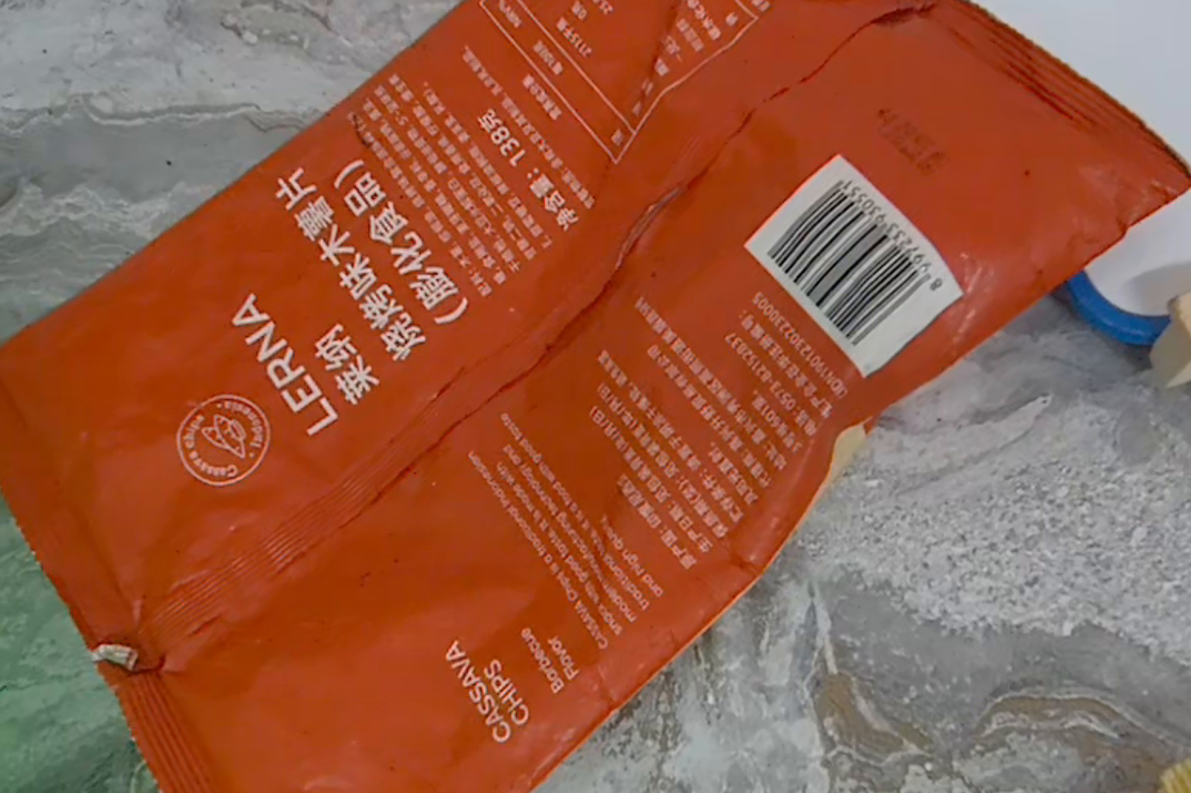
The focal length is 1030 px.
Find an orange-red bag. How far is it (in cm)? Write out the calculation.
Location: (404, 454)
Opposite edges: (320, 121), (741, 590)
Size in the image = sqrt((741 - 320)^2 + (590 - 121)^2) = 630 px
True size ≈ 18.7 cm
Depth = focal length * true size / size in the image = 1030 * 18.7 / 630 = 30.6 cm
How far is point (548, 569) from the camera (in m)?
0.27
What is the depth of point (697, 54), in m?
0.29
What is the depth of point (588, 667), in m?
0.26
